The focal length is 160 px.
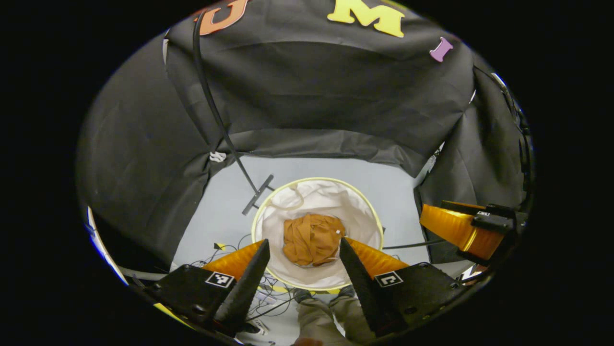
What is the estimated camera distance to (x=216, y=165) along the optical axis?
0.902m

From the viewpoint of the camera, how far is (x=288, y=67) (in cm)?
45.3

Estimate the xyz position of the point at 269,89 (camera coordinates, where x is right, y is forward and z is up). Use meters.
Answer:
(-0.161, 0.543, 0.421)

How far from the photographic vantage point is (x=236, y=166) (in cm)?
95.5

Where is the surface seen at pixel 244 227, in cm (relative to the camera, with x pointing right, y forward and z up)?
(-36.0, 78.5, -33.1)

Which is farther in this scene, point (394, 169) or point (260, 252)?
point (394, 169)

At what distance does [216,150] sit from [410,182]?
1.398 meters

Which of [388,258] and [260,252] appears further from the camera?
[260,252]

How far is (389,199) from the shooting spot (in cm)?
92.0

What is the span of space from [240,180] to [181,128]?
535mm

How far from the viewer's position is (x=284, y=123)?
72.3 centimetres

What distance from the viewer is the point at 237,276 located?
0.079m

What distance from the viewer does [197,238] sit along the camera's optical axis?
2.368ft

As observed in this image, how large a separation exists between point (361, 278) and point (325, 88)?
0.678 metres

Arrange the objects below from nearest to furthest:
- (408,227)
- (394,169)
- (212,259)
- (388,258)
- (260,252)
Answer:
(388,258) < (260,252) < (212,259) < (408,227) < (394,169)

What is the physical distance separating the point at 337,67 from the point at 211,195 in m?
1.060

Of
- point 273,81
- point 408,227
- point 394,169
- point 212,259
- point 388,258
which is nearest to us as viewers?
point 388,258

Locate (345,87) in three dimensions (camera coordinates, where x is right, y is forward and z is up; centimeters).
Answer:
(15.9, 52.8, 42.2)

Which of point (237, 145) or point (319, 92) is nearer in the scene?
point (319, 92)

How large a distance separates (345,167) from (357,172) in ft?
0.310

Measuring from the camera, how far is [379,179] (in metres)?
0.981

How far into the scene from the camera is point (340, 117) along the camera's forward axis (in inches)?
26.50

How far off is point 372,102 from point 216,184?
1058mm
